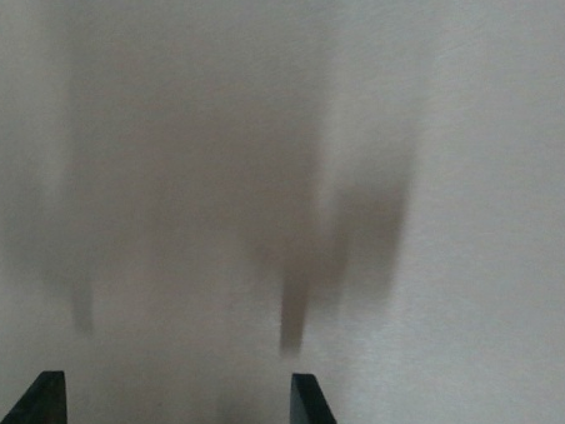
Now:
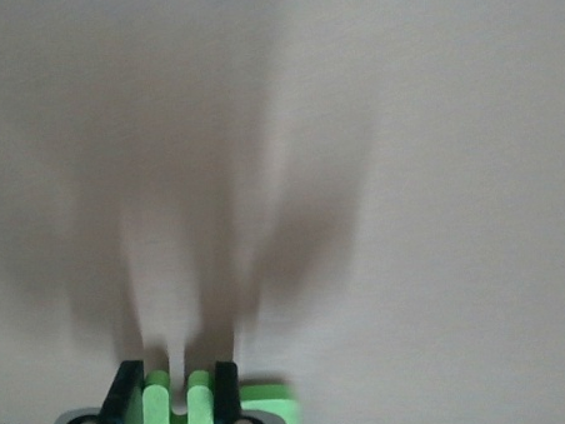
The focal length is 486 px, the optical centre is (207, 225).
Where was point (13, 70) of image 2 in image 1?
[54, 281]
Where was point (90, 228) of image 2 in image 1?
[109, 391]
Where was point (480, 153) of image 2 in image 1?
[419, 354]
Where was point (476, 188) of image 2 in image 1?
[418, 381]
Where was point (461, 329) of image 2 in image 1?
out of view
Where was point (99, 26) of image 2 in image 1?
[114, 254]
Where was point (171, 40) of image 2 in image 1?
[167, 264]
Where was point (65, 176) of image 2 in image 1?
[91, 354]
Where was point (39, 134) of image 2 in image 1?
[72, 324]
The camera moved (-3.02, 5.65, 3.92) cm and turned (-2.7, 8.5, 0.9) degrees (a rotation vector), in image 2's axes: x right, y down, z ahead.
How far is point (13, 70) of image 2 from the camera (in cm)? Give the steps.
Match in image 1: (54, 281)
Lens distortion: small
With the camera's turn undone = (54, 281) rotated by (2.7, -8.5, -0.9) degrees = (-28, 264)
Shift in y = 264 − 70 = 194 px
Pixels from centre = 264 − 225 = 39 px
Depth = (focal length × move down − pixels from centre × move ahead) ÷ shift = (486 × 5.65 − 39 × 3.92) ÷ 194 = (2745.9 − 152.88) ÷ 194 = 2593.02 ÷ 194 = 13.4 cm
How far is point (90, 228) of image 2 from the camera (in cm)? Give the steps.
Match in image 1: (109, 391)
Lens distortion: small
With the camera's turn undone = (109, 391) rotated by (2.7, -8.5, -0.9) degrees = (36, 374)
Shift in y = 374 − 228 = 146 px
Pixels from centre = 374 − 225 = 149 px
Depth = (focal length × move down − pixels from centre × move ahead) ÷ shift = (486 × 5.65 − 149 × 3.92) ÷ 146 = (2745.9 − 584.08) ÷ 146 = 2161.82 ÷ 146 = 14.8 cm
